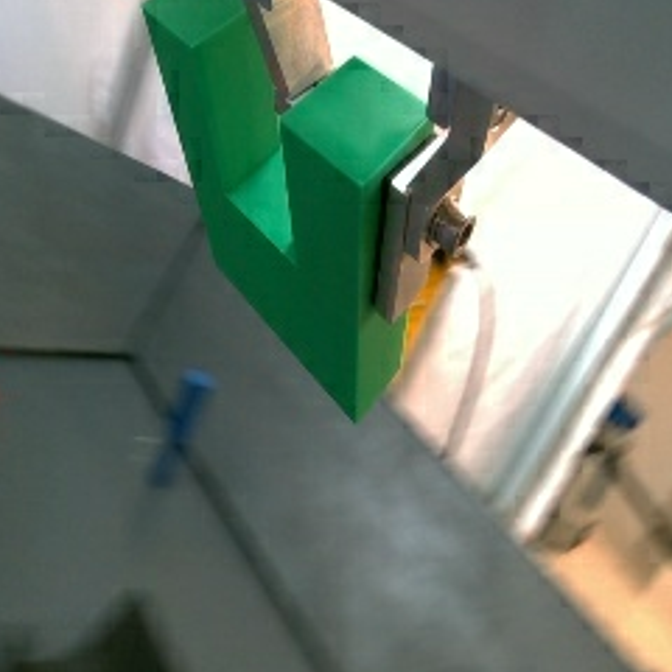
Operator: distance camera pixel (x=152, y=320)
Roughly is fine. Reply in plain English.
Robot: From the lens, pixel (x=152, y=320) is about 23 in away.
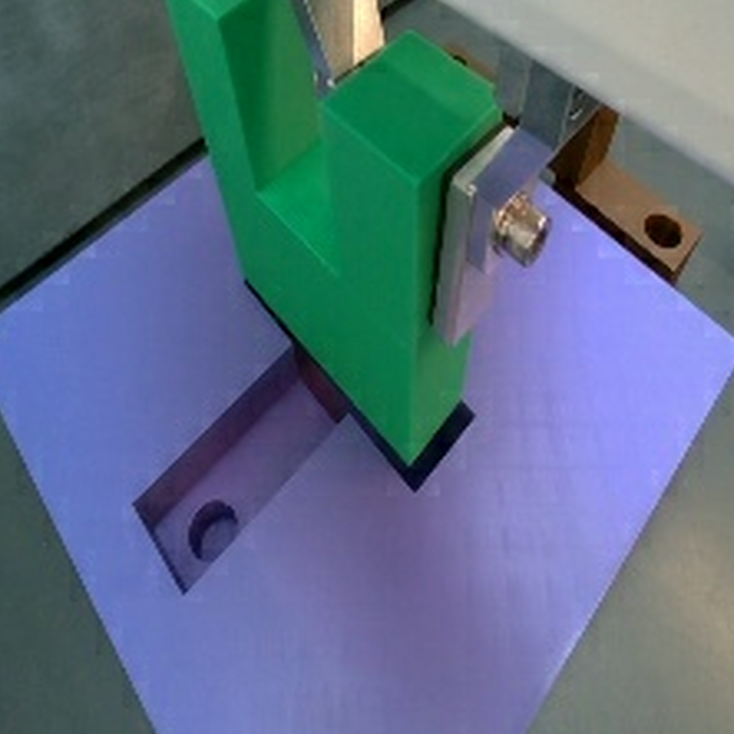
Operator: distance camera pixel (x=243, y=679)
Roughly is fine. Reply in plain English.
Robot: From the lens, pixel (x=243, y=679) is about 6 in away.
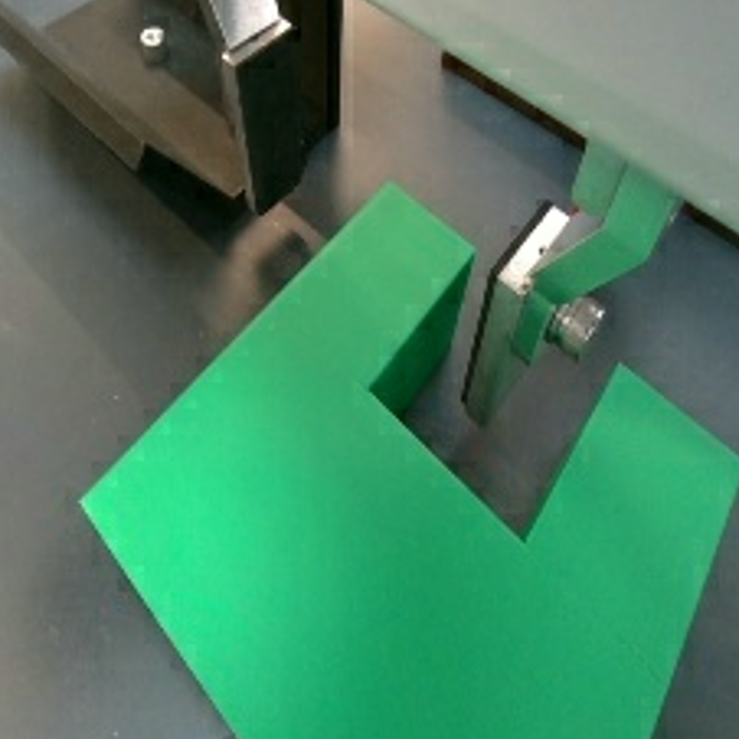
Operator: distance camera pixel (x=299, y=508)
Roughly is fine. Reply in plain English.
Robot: From the lens, pixel (x=299, y=508) is about 4 in away.
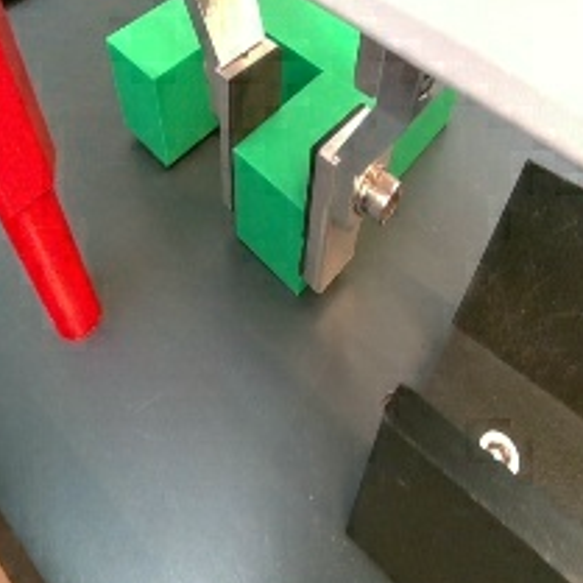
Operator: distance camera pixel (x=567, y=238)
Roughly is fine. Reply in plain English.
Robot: From the lens, pixel (x=567, y=238) is about 5 in away.
